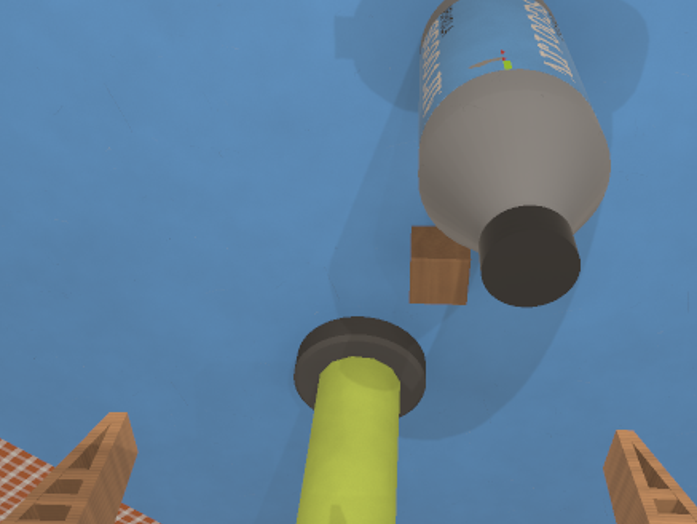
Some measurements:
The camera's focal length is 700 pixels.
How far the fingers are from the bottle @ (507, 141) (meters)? 0.134m
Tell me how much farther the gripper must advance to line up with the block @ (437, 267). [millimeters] 235mm
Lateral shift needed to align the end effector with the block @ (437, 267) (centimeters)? Right by 2.6cm
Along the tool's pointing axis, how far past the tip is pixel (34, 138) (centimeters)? 27.3cm
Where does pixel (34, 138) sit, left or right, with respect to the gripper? Left
